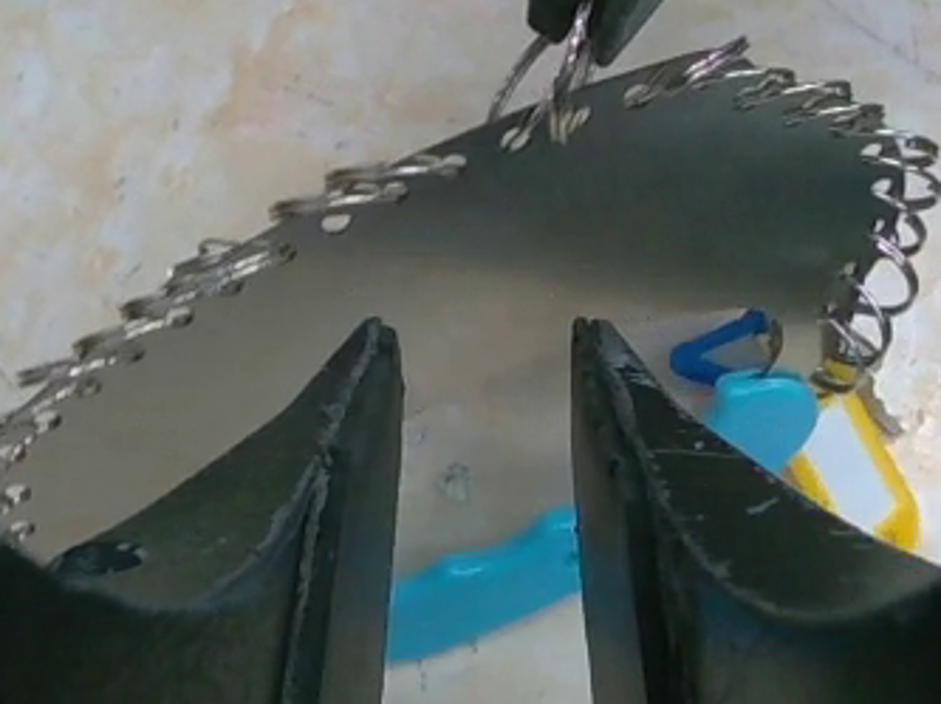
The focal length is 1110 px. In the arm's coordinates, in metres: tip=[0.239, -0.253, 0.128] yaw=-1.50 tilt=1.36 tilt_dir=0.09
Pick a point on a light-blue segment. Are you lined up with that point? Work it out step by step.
Light-blue segment: at (481, 589)
Where the gripper would land if it went straight down: (539, 514)
Error right in the picture ≈ -0.012 m
Error up in the picture ≈ -0.015 m
Picture right, in the arm's axes = (cos(yaw), sin(yaw)) = (cos(-1.50), sin(-1.50)) = (0.071, -0.997)
Picture up, in the arm's axes = (-sin(yaw), cos(yaw)) = (0.997, 0.071)
Move = error right · picture right + error up · picture up = -0.012 · (0.071, -0.997) + (-0.015) · (0.997, 0.071) = (-0.016, 0.011) m
Target = tip + move = (0.239, -0.253) + (-0.016, 0.011) = (0.223, -0.242) m
Length of the move = √((-0.016)² + 0.011²) = 0.019 m
Lined up (within 0.02 m)? 0.019 < 0.02, so yes
